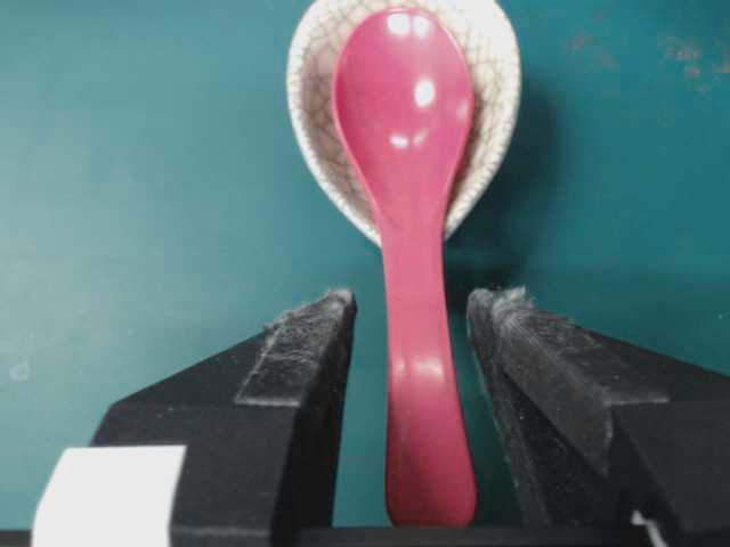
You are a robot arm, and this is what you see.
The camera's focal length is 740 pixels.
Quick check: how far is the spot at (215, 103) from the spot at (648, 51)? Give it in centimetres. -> ~13.4 cm.
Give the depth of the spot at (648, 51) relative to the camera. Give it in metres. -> ~0.227 m.
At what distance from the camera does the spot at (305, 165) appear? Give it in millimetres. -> ~220 mm.
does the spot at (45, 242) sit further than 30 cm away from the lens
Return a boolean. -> False
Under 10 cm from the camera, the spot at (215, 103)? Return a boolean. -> False
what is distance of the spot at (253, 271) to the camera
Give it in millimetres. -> ~207 mm.
